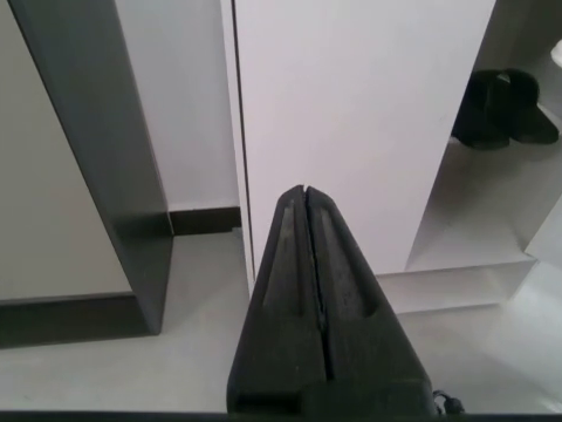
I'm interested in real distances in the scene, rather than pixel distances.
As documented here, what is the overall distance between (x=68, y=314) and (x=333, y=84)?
543 millimetres

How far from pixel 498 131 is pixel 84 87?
507 millimetres

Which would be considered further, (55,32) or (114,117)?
(114,117)

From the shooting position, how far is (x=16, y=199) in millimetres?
425

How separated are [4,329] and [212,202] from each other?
16.53 inches

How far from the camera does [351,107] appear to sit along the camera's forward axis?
1.287 ft

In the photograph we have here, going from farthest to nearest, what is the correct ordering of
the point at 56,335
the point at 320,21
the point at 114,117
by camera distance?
the point at 56,335, the point at 114,117, the point at 320,21

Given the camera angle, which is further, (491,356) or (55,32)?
(491,356)

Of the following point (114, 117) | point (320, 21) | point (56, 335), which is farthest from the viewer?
point (56, 335)

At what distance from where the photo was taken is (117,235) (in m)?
0.490

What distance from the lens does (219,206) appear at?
2.606 ft

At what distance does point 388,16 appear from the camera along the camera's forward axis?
13.30 inches

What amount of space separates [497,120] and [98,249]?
21.94 inches

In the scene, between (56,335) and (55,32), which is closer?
(55,32)

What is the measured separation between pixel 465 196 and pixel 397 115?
37.9 cm

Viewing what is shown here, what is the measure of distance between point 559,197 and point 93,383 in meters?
0.745

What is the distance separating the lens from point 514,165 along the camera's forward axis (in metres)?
0.637

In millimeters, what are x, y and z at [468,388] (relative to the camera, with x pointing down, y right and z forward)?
(281, 297, 600)

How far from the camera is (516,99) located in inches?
21.56

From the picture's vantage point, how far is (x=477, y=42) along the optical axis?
361mm

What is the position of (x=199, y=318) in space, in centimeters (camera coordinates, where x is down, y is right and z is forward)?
(19.2, -14.6, 67.6)

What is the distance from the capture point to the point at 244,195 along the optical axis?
18.23 inches

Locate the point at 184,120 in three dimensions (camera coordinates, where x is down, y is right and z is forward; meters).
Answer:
(-0.157, -0.168, 0.663)
